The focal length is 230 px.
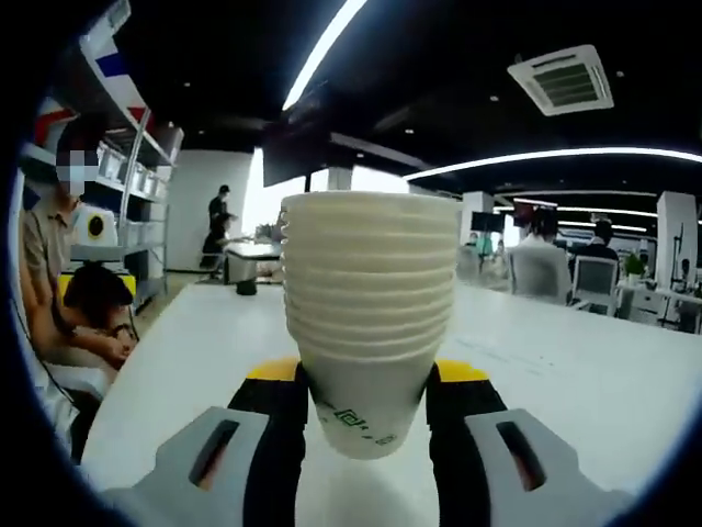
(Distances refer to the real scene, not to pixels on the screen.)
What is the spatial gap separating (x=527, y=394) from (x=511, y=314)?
0.43 meters

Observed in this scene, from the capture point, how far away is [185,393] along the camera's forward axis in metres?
0.17

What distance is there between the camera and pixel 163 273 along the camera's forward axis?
8.999ft

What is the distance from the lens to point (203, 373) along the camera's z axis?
0.23 m

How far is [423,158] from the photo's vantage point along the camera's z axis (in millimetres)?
4537

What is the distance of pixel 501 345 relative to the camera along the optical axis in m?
0.38

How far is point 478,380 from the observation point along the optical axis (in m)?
0.08

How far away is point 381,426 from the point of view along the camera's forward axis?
87mm

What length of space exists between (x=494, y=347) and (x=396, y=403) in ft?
1.29

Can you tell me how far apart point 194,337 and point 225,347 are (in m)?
0.07

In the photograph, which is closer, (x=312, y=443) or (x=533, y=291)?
(x=312, y=443)

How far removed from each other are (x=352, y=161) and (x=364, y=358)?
5733 mm

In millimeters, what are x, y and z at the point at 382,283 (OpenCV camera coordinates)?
(6, 8, 68)

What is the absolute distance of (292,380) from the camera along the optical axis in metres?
0.09

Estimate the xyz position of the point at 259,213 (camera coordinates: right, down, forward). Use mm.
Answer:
(-2256, -940, 4655)

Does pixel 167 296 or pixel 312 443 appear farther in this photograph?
pixel 167 296

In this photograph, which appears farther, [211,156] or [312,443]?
[211,156]

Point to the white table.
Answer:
(570,373)
